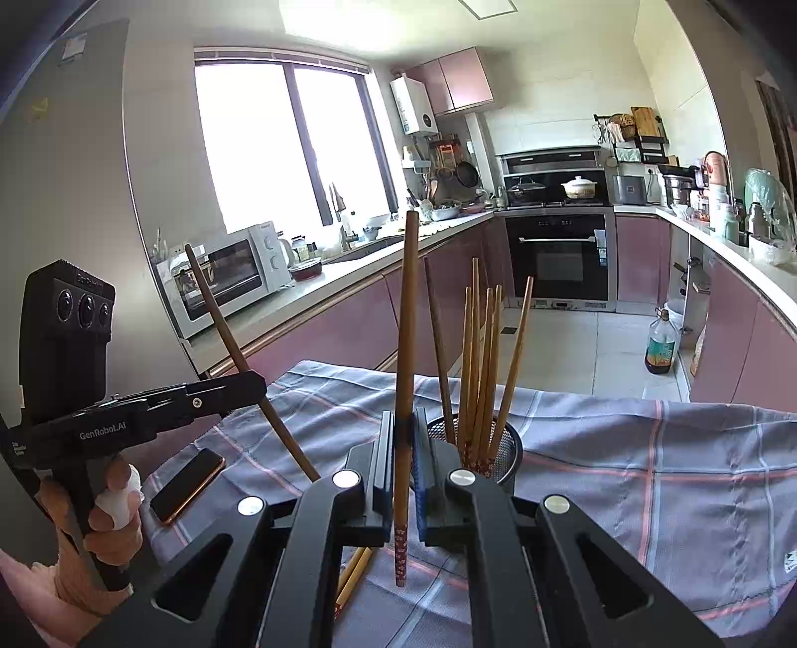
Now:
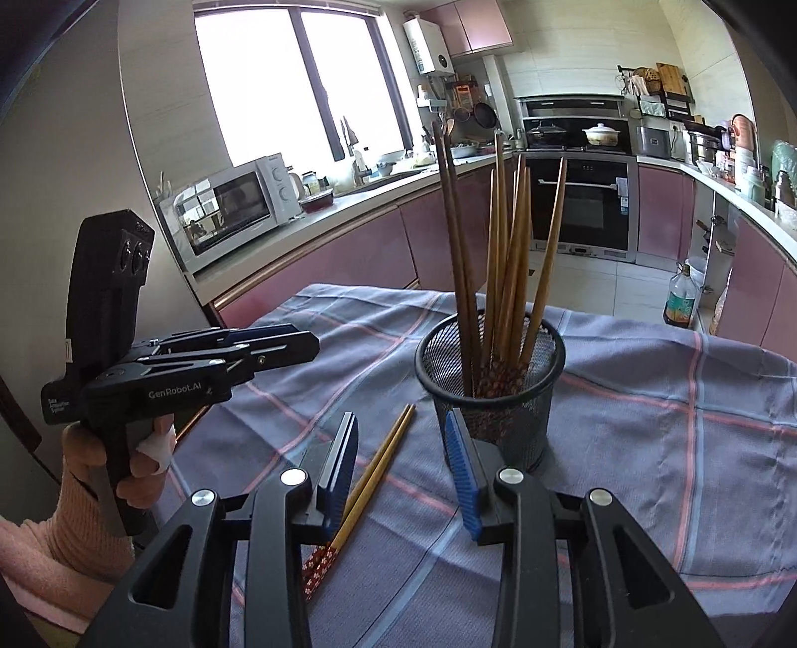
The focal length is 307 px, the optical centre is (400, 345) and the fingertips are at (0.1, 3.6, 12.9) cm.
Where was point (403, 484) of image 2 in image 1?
[394, 552]
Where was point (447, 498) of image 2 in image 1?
[431, 563]
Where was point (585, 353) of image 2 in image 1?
[552, 433]
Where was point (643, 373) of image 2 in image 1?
[605, 446]
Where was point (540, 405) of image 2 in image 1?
[506, 488]
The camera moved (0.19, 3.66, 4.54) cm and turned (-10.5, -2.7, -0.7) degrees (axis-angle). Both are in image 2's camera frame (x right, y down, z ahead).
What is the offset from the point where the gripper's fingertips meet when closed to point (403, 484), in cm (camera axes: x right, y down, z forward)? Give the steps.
Match in image 1: (394, 552)
Lens distortion: too large to triangulate
Depth by eye ≈ 21.4 cm
Right of the camera ≈ 0.2 cm
Down from the camera ≈ 10.5 cm
Offset = (right, down, depth) - fingertips = (0.2, 10.5, 21.4) - (0.1, 3.6, 12.9) = (0.1, 6.9, 8.5) cm
Is that point where the fingertips would close? no
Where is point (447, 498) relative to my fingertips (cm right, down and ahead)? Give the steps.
Match in image 1: (431, 563)
Lens distortion: too large to triangulate
Depth by eye ≈ 19.6 cm
Right of the camera ≈ 3.3 cm
Down from the camera ≈ 10.8 cm
Offset = (right, down, depth) - fingertips = (3.3, 10.8, 19.6) - (0.1, 3.6, 12.9) = (3.2, 7.2, 6.7) cm
Is that point where the fingertips would close? no
